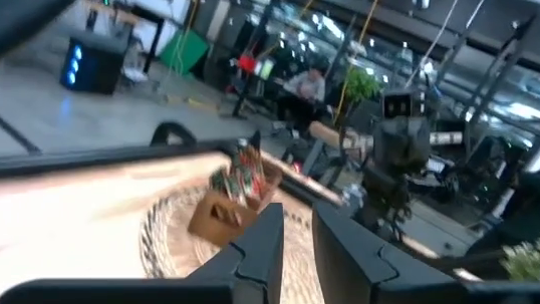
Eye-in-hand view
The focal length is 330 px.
**What's the extra depth of the spot at (x=131, y=72) beyond the spot at (x=332, y=283)? [cm]**
The spot at (x=131, y=72) sits 392 cm further back.

**What's the extra depth of the spot at (x=366, y=61) beyond the spot at (x=85, y=259)? [cm]**
The spot at (x=366, y=61) sits 346 cm further back.

**How far away does the spot at (x=532, y=23) sit from the point where this was shot? [cm]**
Depth: 324 cm.

**Please compute the straight-line distance between the spot at (x=131, y=72) and the spot at (x=316, y=68). [cm]**
That's roughly 226 cm.

**the camera and the spot at (x=316, y=68) less than 670 cm apart? Yes or no?**
yes

**Distance of the spot at (x=108, y=96) from the lens? [cm]**
Around 359 cm.

